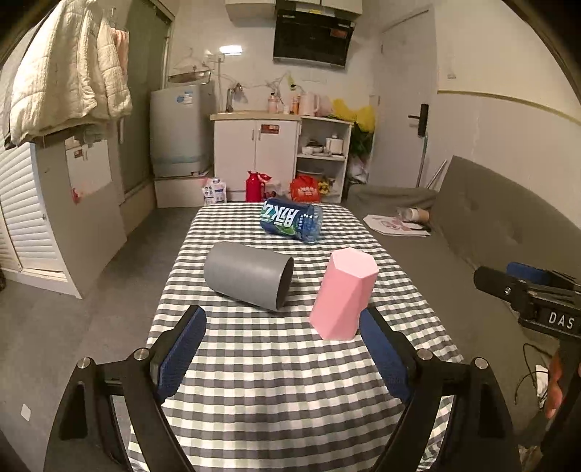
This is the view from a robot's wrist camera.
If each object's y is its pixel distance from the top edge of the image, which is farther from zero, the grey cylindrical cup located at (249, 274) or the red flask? the grey cylindrical cup
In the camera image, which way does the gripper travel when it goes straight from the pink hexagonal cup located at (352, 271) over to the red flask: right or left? left
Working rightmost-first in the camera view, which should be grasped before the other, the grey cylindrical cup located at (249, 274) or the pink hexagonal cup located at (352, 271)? the pink hexagonal cup
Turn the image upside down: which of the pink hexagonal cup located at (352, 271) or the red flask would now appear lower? the red flask
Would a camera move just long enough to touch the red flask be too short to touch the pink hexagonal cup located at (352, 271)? no
